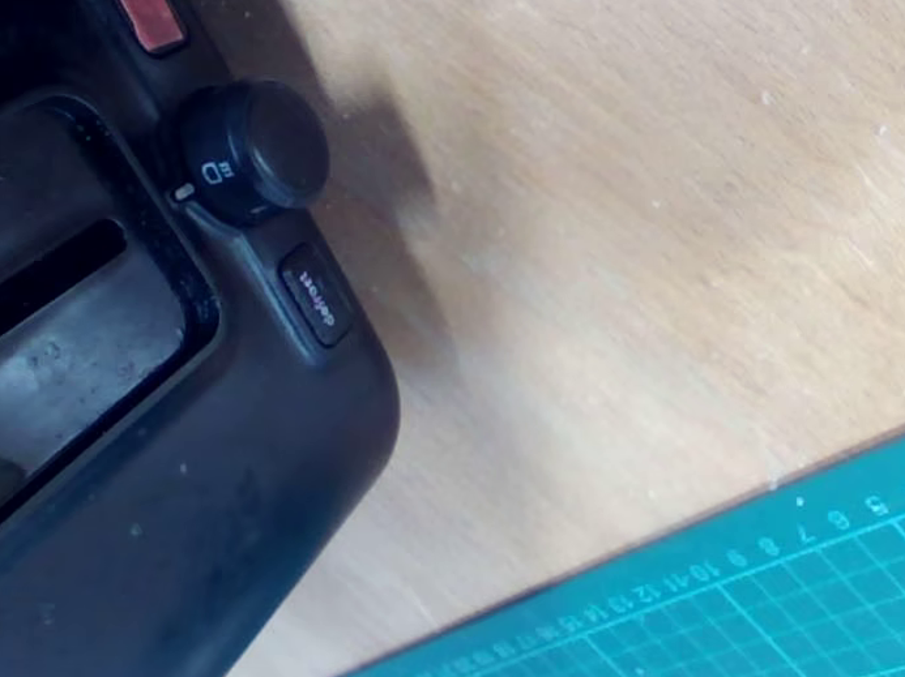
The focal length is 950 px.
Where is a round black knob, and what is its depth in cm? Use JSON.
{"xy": [251, 128], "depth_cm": 25.9}
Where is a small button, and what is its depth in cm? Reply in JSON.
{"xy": [310, 278], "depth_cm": 30.0}
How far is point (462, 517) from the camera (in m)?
0.415
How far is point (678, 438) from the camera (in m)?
0.347
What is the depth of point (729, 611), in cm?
37.8
